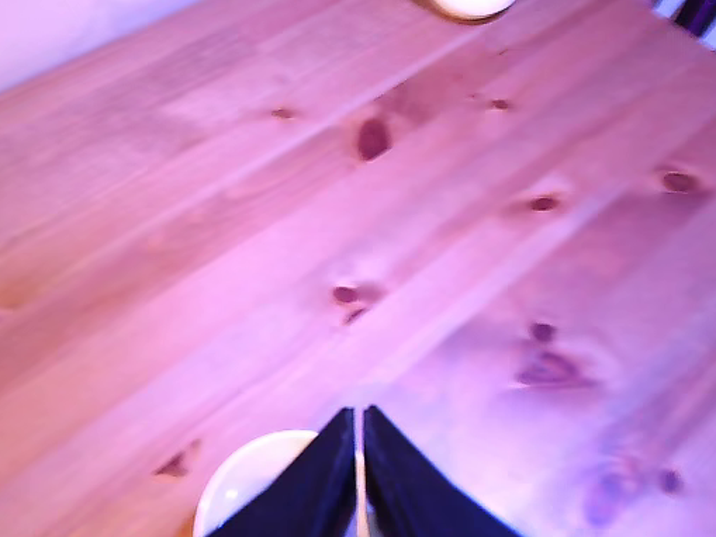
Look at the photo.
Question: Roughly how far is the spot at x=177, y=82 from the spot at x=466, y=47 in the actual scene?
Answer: 9.6 inches

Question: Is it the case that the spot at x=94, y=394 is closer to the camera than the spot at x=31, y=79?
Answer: yes

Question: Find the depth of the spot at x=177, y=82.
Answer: 20.0 inches

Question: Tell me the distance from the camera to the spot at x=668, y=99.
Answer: 21.1 inches

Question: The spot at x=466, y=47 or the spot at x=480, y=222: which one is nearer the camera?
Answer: the spot at x=480, y=222

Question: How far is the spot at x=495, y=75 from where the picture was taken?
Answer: 21.2 inches

